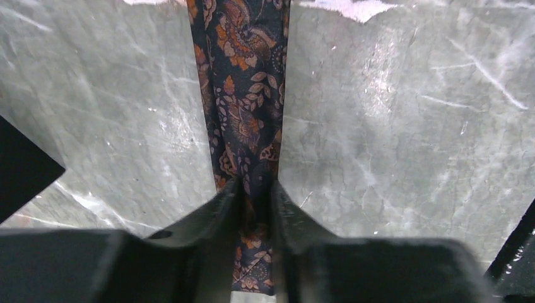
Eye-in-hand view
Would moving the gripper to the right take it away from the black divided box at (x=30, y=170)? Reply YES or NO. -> YES
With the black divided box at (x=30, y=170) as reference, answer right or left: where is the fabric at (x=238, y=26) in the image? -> right
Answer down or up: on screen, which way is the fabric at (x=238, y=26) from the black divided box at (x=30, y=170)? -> up
